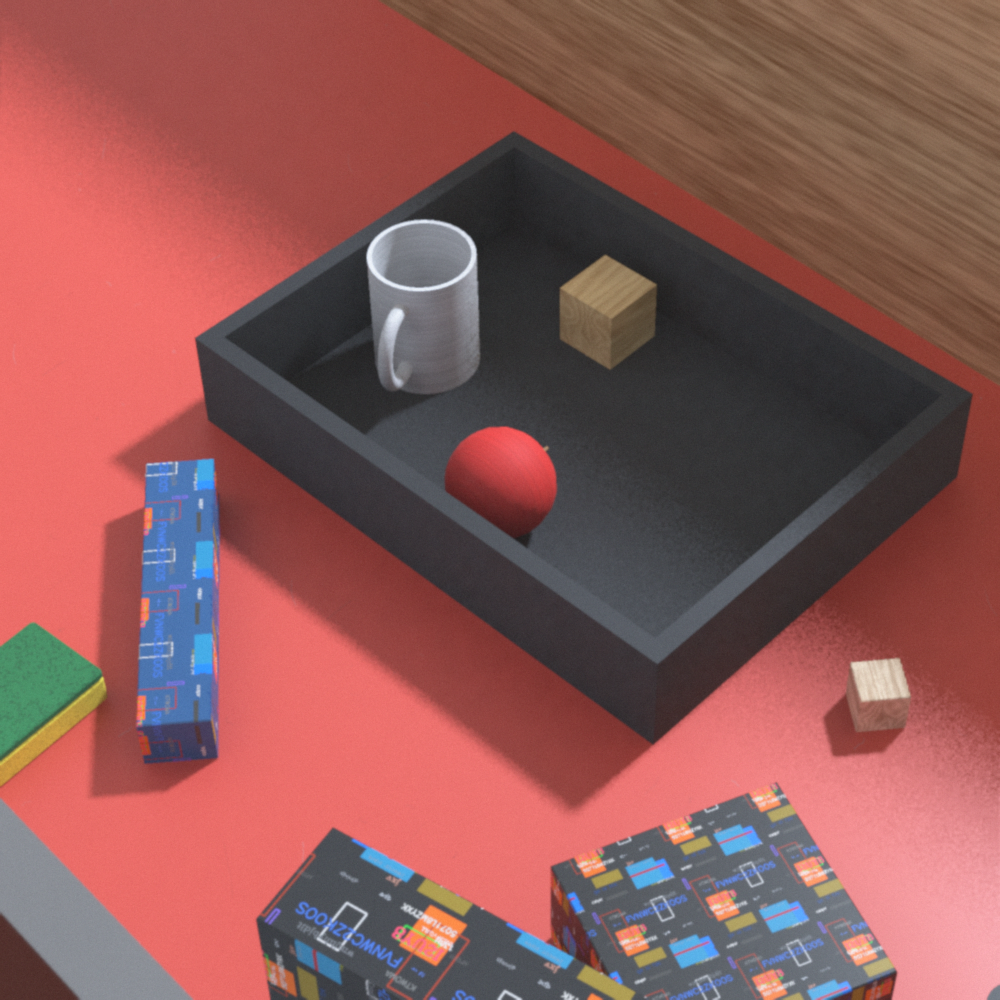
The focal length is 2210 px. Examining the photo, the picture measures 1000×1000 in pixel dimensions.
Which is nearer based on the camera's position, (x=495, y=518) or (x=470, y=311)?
(x=495, y=518)

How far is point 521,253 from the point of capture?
1.602 meters

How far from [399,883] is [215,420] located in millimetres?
574

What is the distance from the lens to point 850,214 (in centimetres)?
179.8

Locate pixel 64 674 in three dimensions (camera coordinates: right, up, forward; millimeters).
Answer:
(-258, -103, 1309)

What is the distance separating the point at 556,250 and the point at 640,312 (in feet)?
0.403

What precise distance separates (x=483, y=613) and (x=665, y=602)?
0.113m

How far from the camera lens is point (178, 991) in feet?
1.775

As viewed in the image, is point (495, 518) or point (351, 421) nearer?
point (495, 518)

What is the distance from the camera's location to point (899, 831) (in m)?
1.253

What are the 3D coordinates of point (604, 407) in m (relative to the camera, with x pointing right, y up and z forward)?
(0.070, 0.062, 1.490)

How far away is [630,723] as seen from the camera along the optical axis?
4.276 feet

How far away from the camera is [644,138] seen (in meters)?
1.953

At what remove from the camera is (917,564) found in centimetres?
139.2

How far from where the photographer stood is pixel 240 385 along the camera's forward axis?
4.689ft

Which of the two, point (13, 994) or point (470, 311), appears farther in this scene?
point (470, 311)

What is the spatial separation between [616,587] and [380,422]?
21.4cm
